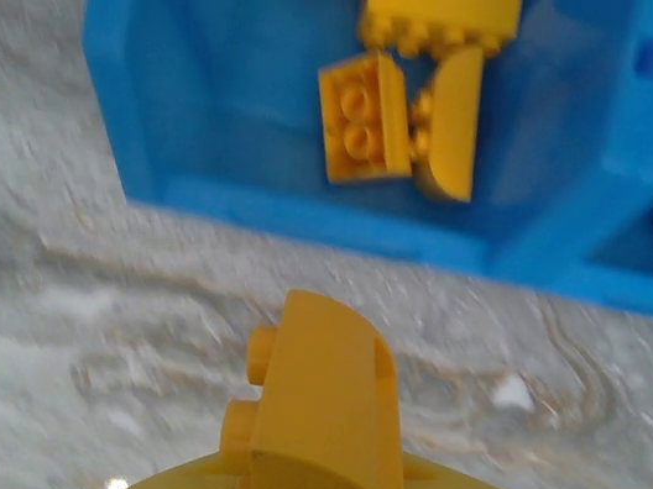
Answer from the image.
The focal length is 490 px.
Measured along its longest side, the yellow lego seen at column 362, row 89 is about 51 millimetres.
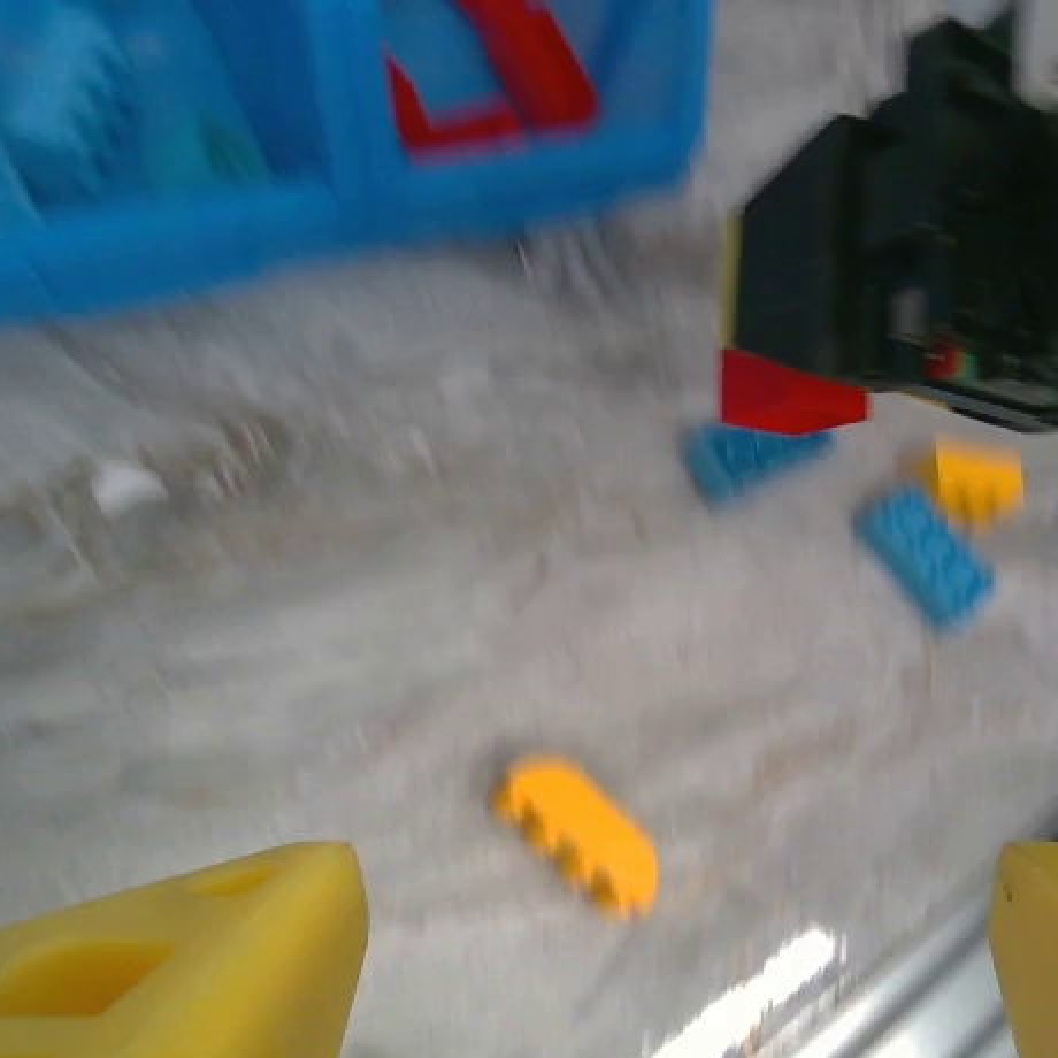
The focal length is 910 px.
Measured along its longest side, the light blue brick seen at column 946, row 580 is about 65 millimetres.
